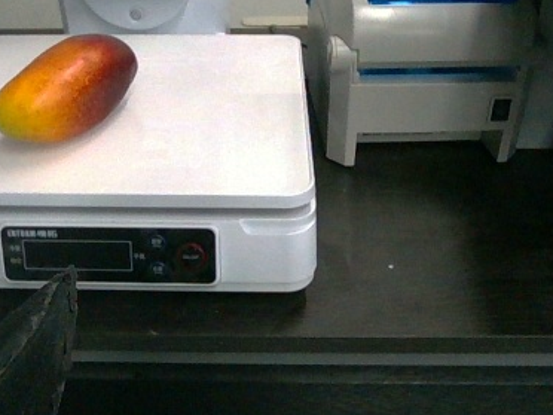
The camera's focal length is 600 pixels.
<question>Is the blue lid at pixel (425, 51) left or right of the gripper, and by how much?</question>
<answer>It comes to 0.124 meters right.</answer>
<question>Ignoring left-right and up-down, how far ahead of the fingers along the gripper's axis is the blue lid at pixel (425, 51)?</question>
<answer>About 0.401 meters.</answer>
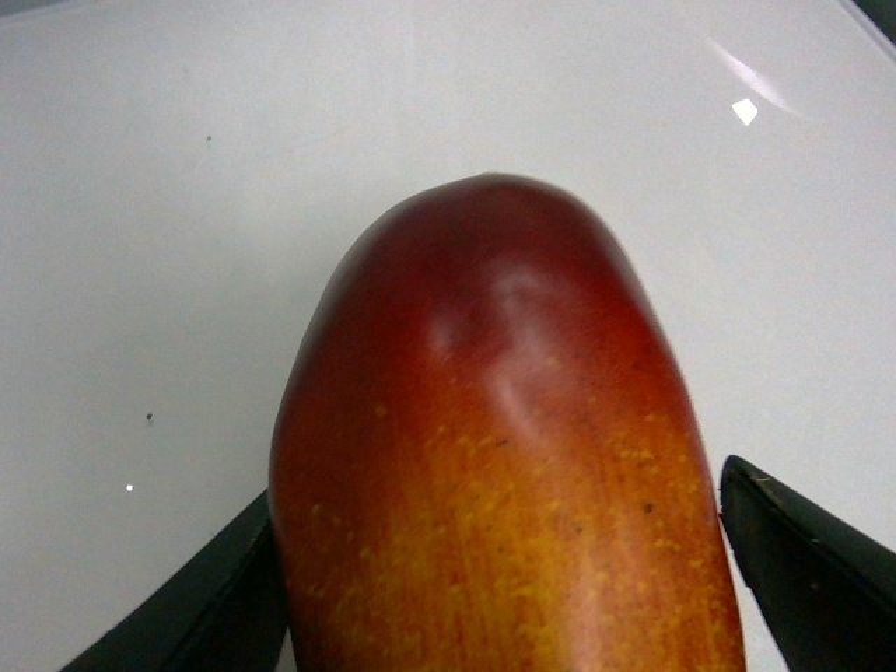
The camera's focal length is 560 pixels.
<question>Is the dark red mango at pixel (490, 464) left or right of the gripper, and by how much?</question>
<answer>It comes to 0.006 meters left.</answer>
